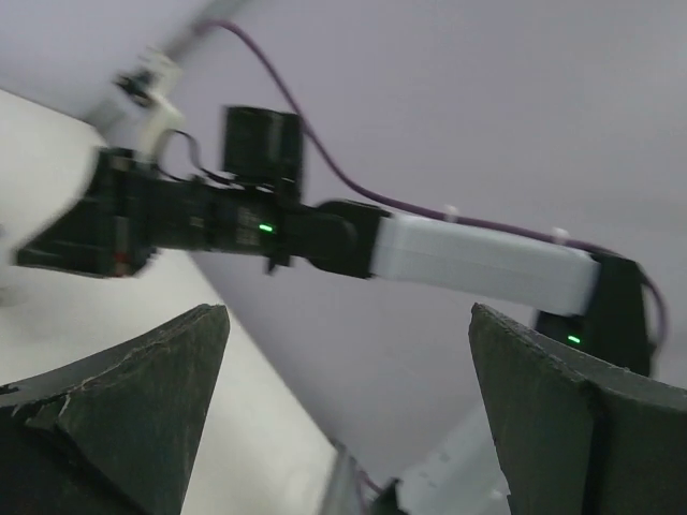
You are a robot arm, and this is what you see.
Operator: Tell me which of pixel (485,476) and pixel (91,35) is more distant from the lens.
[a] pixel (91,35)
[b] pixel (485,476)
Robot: a
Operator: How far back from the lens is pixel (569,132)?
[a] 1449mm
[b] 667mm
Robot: b
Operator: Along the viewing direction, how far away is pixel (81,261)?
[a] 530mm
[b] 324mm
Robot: b
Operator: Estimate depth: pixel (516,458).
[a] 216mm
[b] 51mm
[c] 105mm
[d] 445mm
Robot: c
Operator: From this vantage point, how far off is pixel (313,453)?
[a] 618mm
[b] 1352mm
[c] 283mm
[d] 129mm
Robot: a
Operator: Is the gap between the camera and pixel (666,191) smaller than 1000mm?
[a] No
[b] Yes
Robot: b
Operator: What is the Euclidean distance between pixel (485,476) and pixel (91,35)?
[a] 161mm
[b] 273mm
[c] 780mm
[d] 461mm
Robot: c
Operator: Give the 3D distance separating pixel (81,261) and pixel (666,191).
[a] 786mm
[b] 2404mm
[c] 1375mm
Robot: a
